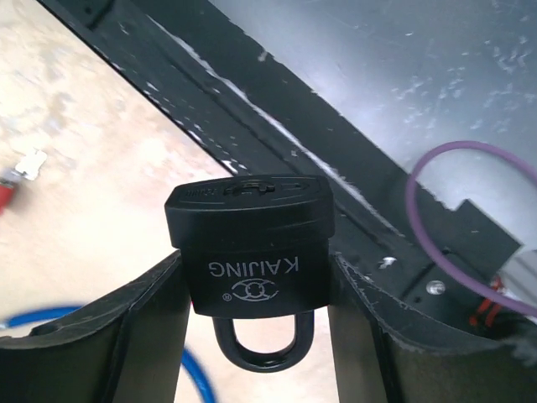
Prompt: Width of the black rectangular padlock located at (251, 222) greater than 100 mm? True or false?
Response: false

